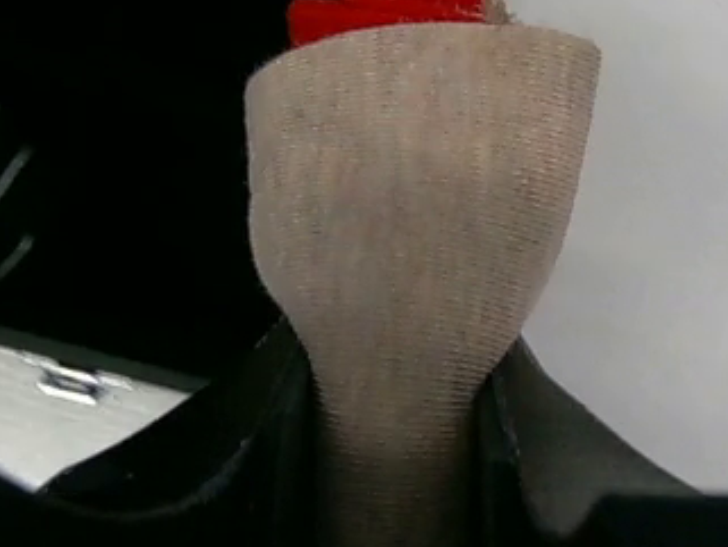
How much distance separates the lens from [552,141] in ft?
0.349

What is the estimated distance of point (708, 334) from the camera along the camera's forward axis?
1.121ft

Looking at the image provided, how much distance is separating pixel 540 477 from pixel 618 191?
0.278 meters

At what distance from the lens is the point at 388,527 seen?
0.105m

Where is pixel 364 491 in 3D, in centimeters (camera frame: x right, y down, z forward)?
(0.0, 2.5, 10.6)

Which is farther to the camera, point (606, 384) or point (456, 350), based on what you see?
point (606, 384)

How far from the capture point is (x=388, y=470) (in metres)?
0.105

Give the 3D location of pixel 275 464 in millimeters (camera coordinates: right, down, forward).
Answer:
(-8, 18, 88)

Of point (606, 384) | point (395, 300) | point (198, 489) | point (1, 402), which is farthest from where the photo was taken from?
point (606, 384)

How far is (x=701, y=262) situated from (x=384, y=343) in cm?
27.0

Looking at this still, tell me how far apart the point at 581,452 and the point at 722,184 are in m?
0.291

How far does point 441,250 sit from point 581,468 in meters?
0.034

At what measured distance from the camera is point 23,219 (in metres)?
0.283

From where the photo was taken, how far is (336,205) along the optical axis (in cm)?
10.7

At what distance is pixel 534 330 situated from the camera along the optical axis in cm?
33.4

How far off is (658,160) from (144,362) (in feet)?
0.686

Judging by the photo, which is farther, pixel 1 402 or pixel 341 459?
pixel 1 402

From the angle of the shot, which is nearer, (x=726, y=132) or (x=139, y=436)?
(x=139, y=436)

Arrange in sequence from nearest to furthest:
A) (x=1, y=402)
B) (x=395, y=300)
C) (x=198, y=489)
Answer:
(x=198, y=489) < (x=395, y=300) < (x=1, y=402)

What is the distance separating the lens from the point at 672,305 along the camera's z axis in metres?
0.340

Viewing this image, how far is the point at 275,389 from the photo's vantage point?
10.3 centimetres

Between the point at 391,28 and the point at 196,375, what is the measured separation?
16.0cm

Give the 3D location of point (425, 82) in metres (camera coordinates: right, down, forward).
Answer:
(0.007, -0.023, 0.105)
